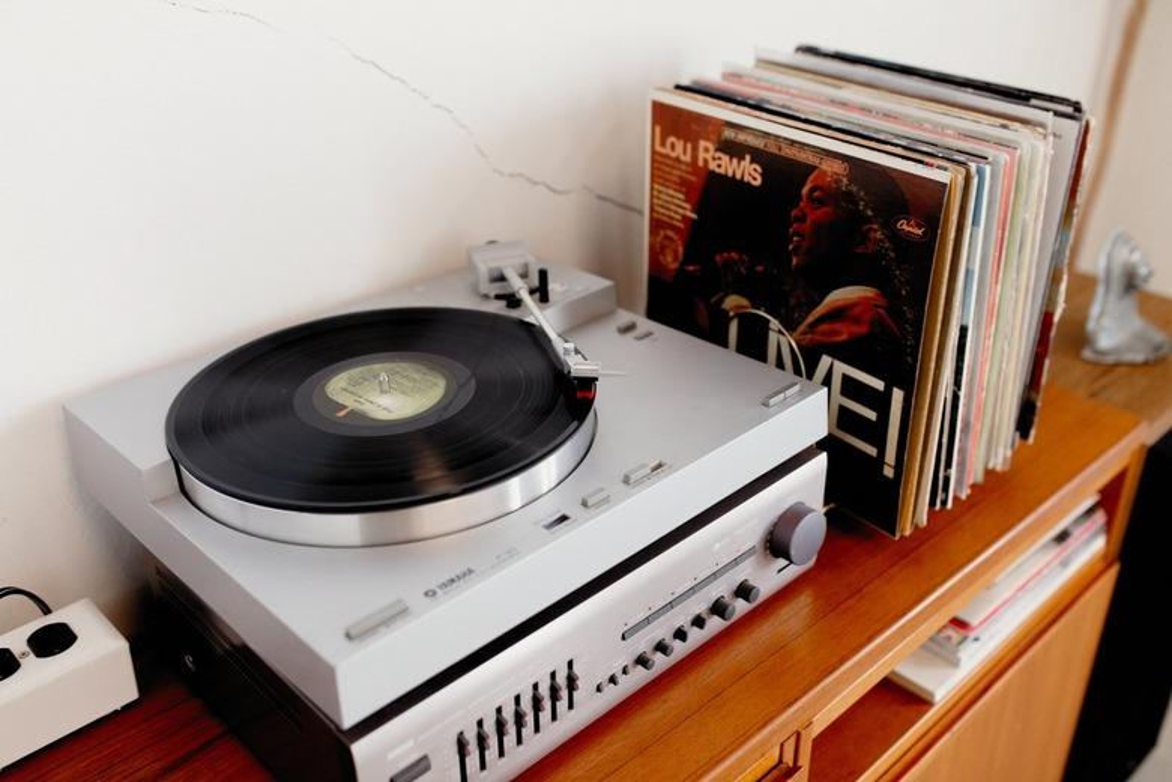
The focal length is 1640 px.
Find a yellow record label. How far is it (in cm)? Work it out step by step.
Pixel: (388, 390)
Opposite edges: (326, 391), (447, 387)
Apparent size = sqrt((447 - 326)^2 + (391 - 387)^2) = 121 px
True size: about 8.6 cm
Depth = focal length * true size / apparent size = 1640 * 8.6 / 121 = 116.6 cm
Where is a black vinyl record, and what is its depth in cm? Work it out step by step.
Pixel: (374, 411)
Opposite edges: (167, 435), (594, 387)
Apparent size = sqrt((594 - 167)^2 + (435 - 387)^2) = 430 px
True size: about 30.0 cm
Depth = focal length * true size / apparent size = 1640 * 30.0 / 430 = 114.4 cm
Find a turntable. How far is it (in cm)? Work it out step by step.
Pixel: (456, 513)
Opposite edges: (149, 549), (822, 471)
Apparent size = sqrt((822 - 149)^2 + (549 - 471)^2) = 678 px
True size: about 46.0 cm
Depth = focal length * true size / apparent size = 1640 * 46.0 / 678 = 111.3 cm
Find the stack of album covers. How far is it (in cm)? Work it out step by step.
Pixel: (872, 254)
Opposite edges: (727, 69), (1020, 439)
Apparent size = sqrt((1020 - 727)^2 + (439 - 69)^2) = 472 px
True size: about 37.5 cm
Depth = focal length * true size / apparent size = 1640 * 37.5 / 472 = 130.3 cm
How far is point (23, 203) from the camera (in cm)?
115.1
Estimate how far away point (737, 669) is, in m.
1.20
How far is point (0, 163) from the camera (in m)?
1.13
